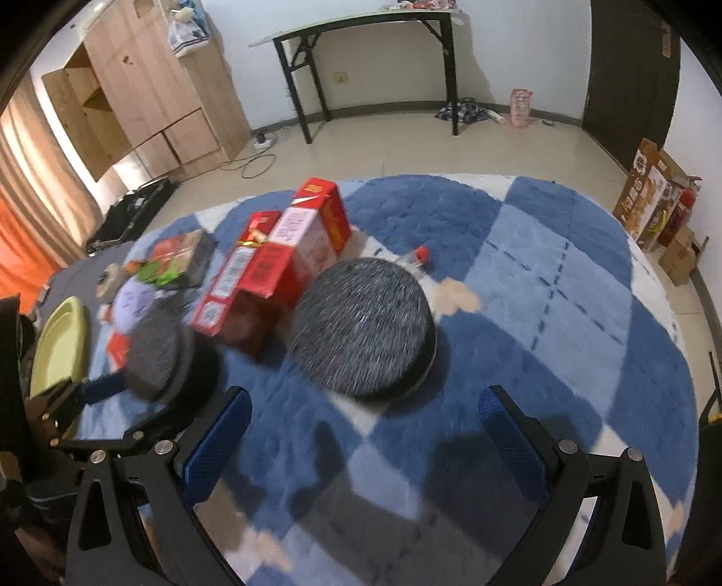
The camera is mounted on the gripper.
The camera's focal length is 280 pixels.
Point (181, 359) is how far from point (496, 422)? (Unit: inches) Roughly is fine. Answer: About 7 in.
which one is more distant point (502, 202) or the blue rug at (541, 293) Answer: Point (502, 202).
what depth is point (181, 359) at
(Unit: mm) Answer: About 164 mm.
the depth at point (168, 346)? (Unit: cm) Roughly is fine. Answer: About 17 cm.
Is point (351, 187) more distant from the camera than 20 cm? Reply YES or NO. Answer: YES.
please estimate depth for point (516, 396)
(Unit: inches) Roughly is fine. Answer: About 6 in.
